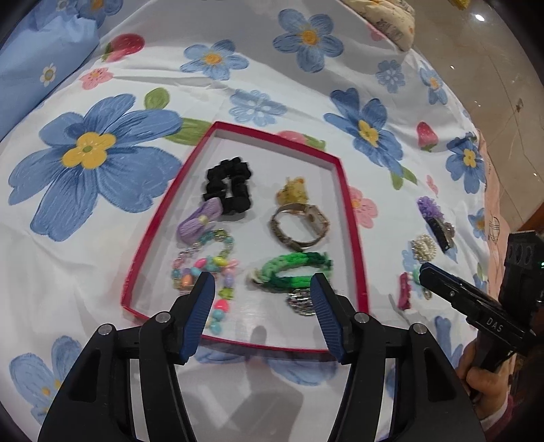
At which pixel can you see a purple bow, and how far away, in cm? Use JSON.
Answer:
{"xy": [201, 221], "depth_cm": 18.6}

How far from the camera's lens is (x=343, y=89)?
428 mm

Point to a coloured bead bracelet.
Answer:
[203, 265]

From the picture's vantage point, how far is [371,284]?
0.23 m

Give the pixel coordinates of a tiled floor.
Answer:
(503, 101)

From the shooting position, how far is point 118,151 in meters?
0.21

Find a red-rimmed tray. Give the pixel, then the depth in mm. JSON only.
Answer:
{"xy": [353, 238], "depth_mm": 231}

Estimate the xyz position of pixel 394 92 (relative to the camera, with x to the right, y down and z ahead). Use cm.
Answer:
(39.0, -38.6, 43.6)

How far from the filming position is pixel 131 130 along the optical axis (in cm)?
23.7

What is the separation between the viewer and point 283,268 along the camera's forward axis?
200 mm

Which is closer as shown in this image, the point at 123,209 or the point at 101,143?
the point at 123,209

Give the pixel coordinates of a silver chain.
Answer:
(301, 302)

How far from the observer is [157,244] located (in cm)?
17.5

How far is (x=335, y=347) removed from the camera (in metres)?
0.07

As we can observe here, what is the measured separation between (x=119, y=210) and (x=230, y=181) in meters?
0.13

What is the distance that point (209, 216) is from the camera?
7.66 inches

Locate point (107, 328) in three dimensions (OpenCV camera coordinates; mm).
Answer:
(-67, 46, 65)

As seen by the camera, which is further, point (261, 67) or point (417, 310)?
point (261, 67)

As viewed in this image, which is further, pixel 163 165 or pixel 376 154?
pixel 376 154

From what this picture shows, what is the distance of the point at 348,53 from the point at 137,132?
1.679 ft

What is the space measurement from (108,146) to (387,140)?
0.65 metres

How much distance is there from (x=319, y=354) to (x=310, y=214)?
6.11 inches

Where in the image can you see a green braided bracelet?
(292,272)
